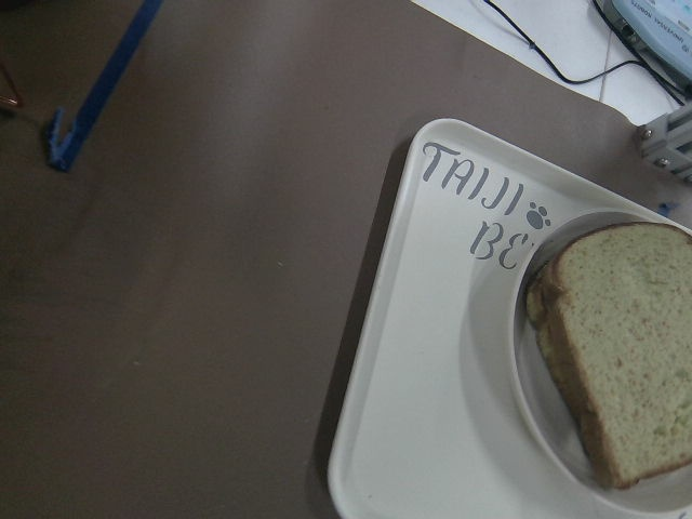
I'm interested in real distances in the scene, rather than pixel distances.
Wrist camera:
pixel [434, 263] ↔ pixel [534, 350] distance - 9.0 cm
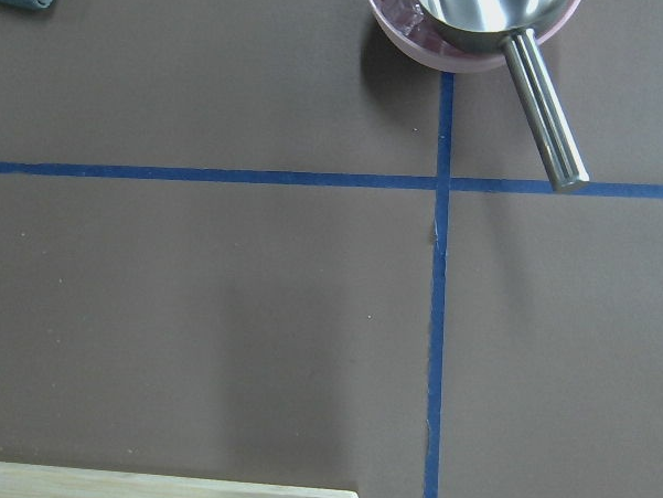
pixel [186, 360] ↔ pixel [402, 279] distance - 17.8 cm
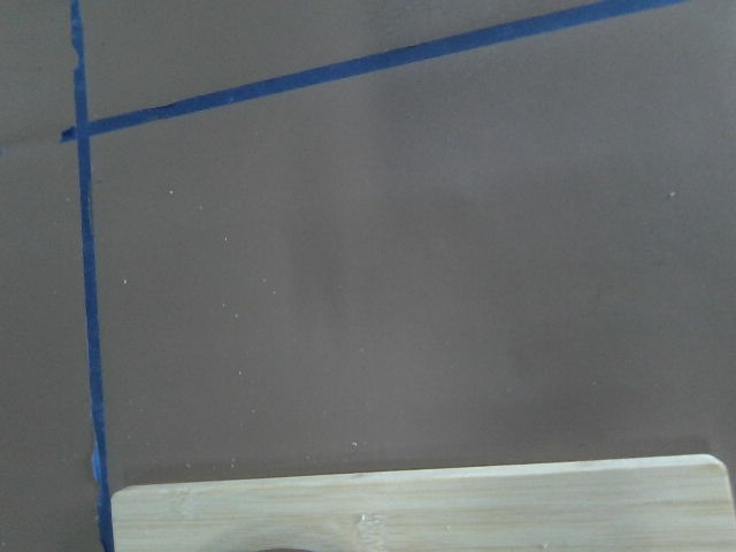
pixel [327, 349] ↔ pixel [198, 504] distance - 11.8 cm
